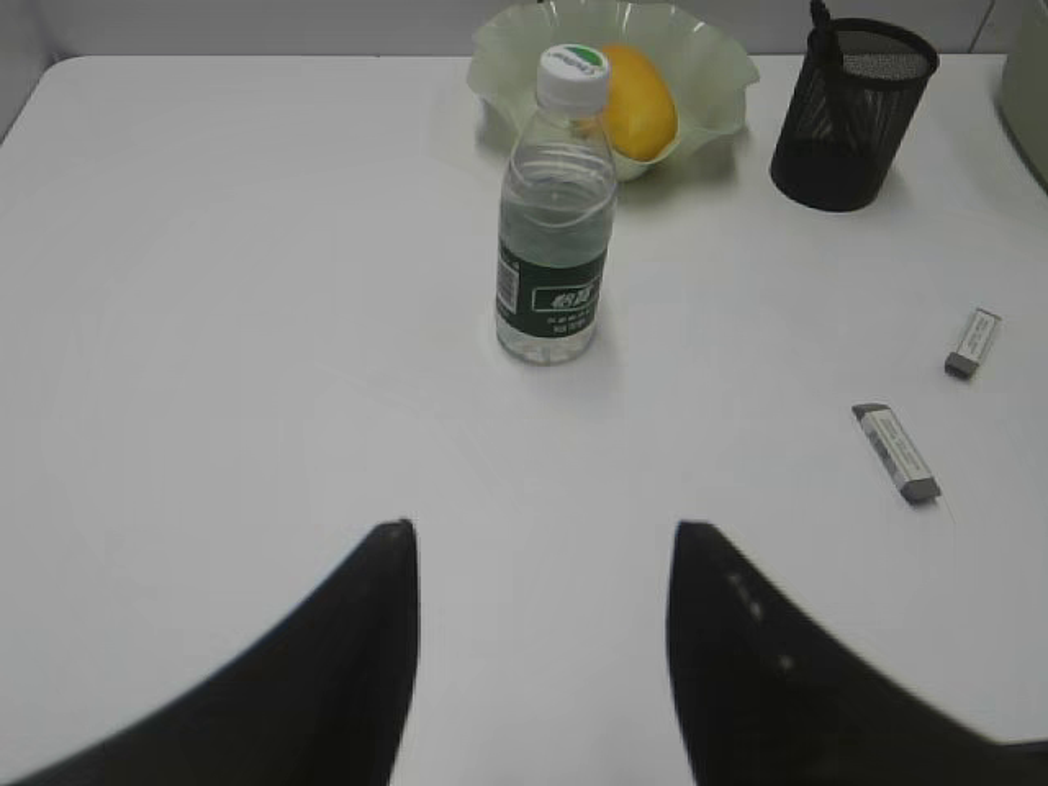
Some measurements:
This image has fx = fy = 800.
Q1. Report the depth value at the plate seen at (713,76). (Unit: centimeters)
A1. ~60.9 centimeters.

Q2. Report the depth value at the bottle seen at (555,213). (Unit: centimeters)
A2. ~38.4 centimeters.

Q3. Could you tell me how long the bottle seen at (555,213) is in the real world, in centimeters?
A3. ~17.2 centimeters.

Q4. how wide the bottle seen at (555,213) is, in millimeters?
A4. ~54 millimeters.

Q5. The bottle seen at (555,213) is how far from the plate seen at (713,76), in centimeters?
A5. ~29.6 centimeters.

